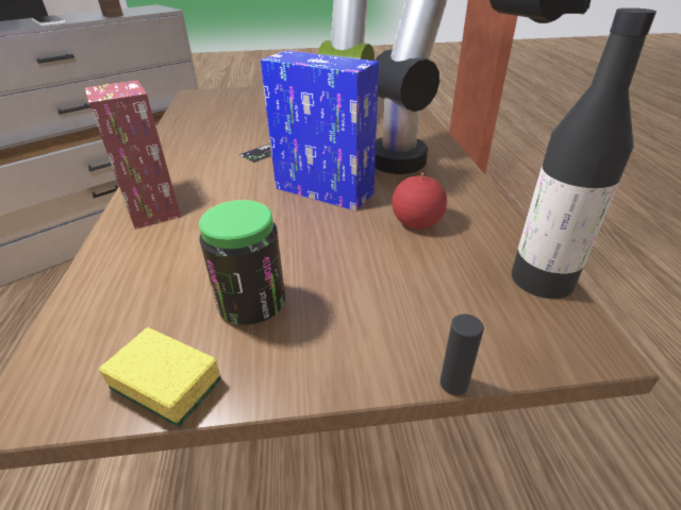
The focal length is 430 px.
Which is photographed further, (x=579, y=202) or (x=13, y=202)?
(x=13, y=202)

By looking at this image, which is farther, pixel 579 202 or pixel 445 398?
pixel 579 202

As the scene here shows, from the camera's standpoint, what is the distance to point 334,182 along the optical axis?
26.72 inches

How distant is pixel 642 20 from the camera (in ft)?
1.18

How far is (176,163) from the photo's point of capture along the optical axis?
2.772 feet

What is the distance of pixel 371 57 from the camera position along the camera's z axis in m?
0.91

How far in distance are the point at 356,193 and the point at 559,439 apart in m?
0.83

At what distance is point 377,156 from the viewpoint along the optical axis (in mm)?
789

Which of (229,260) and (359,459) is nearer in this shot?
(229,260)

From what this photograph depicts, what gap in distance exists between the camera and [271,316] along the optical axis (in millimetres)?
493

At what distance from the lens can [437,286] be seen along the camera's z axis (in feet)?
1.78

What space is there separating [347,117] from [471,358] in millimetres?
378

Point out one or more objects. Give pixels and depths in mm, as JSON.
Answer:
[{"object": "jar", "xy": [243, 260], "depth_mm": 432}, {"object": "box", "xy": [322, 125], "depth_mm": 633}, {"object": "sponge", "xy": [162, 375], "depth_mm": 399}, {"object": "bottle", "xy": [582, 168], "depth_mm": 421}]

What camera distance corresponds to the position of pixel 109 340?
0.48 meters

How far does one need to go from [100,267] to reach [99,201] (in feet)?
3.95

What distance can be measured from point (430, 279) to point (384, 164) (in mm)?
308

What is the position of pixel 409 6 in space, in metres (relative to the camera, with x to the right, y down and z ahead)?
(0.107, -0.389, 0.673)

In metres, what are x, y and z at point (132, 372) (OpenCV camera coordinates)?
(-0.194, 0.110, 0.402)
